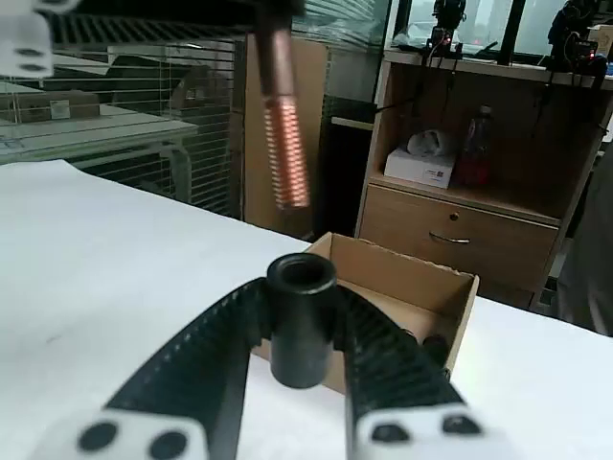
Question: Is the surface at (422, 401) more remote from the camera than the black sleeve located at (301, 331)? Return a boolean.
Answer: False

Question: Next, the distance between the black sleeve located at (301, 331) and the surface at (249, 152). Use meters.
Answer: The distance is about 1.199 meters.

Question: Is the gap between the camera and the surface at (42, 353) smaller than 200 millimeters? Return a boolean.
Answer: False

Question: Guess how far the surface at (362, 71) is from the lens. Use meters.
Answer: Roughly 2.010 meters from the viewpoint.

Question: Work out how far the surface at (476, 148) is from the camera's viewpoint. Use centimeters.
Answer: That's 121.5 centimeters.

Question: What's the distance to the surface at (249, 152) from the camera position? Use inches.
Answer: Depth: 50.4 inches.

